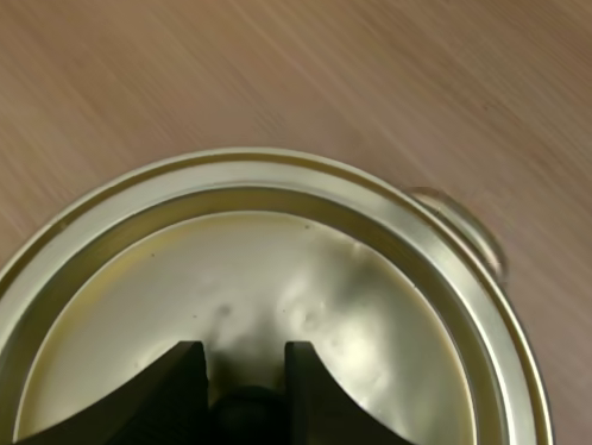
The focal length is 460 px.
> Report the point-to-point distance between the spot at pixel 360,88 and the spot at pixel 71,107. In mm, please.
162 mm
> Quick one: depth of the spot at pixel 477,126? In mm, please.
269 mm
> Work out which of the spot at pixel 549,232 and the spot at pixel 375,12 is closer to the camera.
the spot at pixel 549,232
